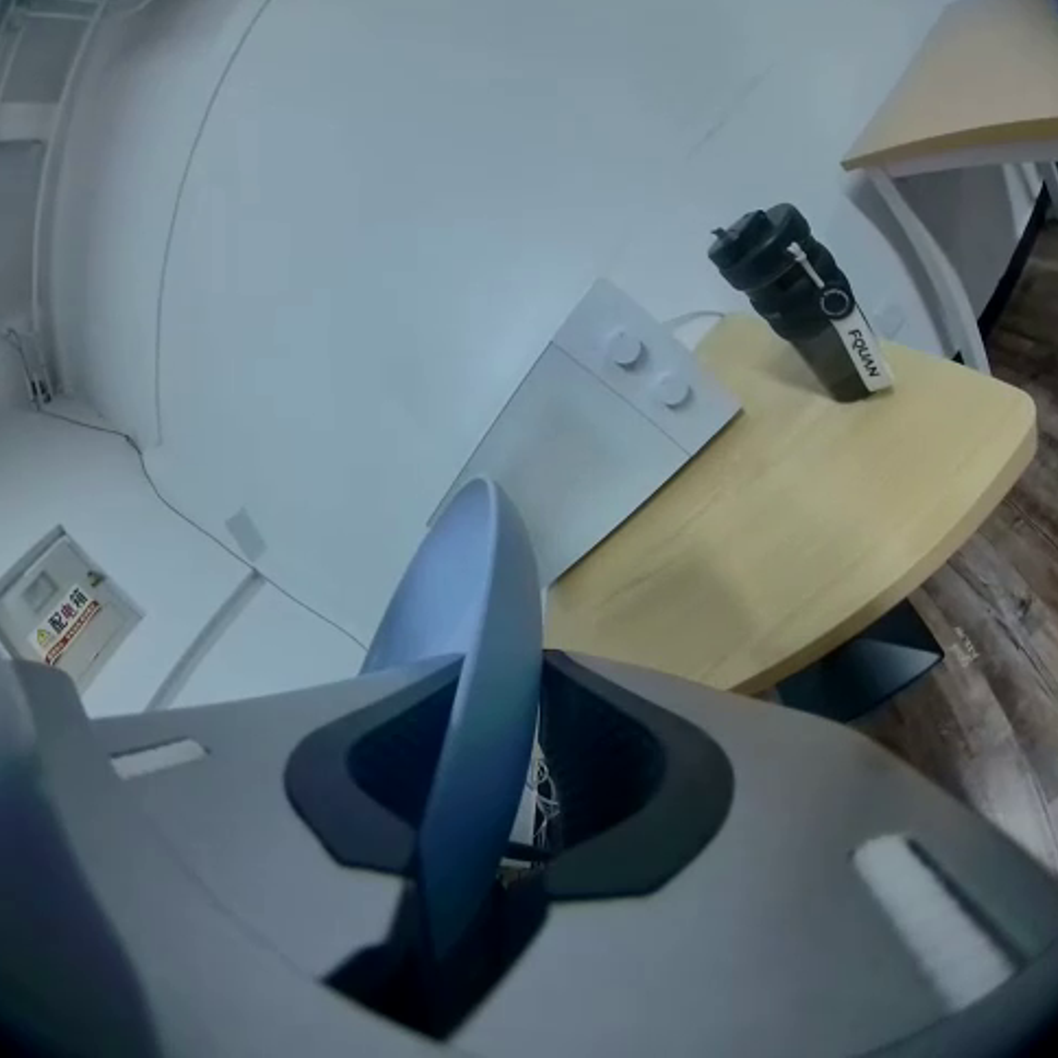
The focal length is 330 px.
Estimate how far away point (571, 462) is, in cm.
44.0
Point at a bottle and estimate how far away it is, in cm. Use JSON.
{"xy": [801, 300], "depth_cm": 18.8}
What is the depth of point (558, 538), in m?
0.507
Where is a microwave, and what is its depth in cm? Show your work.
Position in the image: (606, 438)
Edges: (514, 396), (645, 498)
Apparent size = √((645 - 514)² + (498 - 396)²) = 166 px
Real size ≈ 22.7 cm
Distance from the camera = focal length · real size / apparent size = 330 · 22.7 / 166 = 45.1 cm
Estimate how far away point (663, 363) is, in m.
0.355
